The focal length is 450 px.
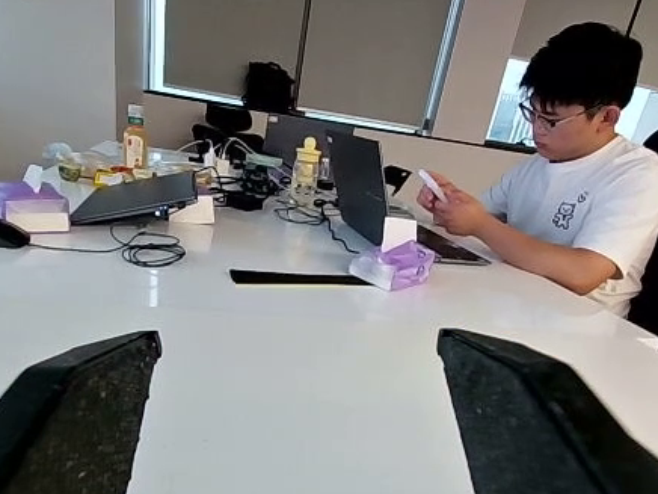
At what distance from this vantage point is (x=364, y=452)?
1.195 ft

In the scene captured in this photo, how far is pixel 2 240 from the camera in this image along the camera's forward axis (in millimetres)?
641

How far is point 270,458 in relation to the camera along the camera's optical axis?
13.19 inches

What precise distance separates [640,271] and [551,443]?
1.267 meters

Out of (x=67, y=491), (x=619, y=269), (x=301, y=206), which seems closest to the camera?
(x=67, y=491)

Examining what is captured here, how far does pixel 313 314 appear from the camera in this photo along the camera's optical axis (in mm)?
620

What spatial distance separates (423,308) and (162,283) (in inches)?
15.70

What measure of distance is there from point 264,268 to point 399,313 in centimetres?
24.1

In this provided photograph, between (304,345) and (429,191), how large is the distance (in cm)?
76.3

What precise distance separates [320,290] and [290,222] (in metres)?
0.438

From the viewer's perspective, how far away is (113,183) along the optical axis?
1089mm

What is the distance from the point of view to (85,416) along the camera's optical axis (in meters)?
0.064

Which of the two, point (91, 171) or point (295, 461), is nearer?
point (295, 461)

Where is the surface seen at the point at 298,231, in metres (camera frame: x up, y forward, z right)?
(0.033, 1.058, -0.071)

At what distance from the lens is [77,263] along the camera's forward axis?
2.099 feet

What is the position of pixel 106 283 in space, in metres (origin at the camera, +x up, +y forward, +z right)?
(-0.048, 0.593, -0.300)

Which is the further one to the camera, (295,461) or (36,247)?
(36,247)

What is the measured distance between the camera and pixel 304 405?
1.347 feet

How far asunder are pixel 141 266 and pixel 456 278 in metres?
0.592

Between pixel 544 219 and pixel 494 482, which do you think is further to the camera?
pixel 544 219

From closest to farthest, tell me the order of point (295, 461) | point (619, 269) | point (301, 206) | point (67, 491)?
point (67, 491)
point (295, 461)
point (619, 269)
point (301, 206)

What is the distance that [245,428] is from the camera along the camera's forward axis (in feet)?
1.186

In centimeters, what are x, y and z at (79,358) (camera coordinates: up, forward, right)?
(-1.8, 7.0, -4.1)
